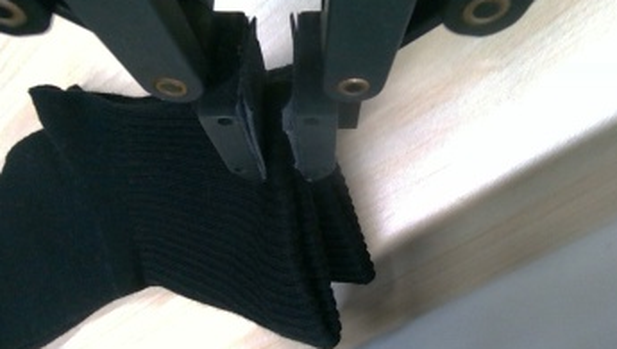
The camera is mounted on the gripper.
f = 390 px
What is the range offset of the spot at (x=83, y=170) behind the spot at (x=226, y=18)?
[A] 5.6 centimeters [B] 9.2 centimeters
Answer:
[B]
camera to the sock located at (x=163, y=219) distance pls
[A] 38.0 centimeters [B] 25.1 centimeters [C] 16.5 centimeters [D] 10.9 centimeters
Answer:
[C]
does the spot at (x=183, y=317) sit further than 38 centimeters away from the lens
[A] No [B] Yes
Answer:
[A]
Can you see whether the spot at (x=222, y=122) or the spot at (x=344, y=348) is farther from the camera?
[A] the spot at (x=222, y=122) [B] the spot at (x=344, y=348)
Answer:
[B]
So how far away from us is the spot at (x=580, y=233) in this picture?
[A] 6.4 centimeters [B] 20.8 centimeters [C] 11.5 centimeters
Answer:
[C]
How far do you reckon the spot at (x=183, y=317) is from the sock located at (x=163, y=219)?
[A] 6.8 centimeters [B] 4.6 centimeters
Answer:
[B]
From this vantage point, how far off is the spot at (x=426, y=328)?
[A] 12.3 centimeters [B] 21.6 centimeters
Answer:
[A]
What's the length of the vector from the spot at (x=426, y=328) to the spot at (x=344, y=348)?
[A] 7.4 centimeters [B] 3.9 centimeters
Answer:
[B]
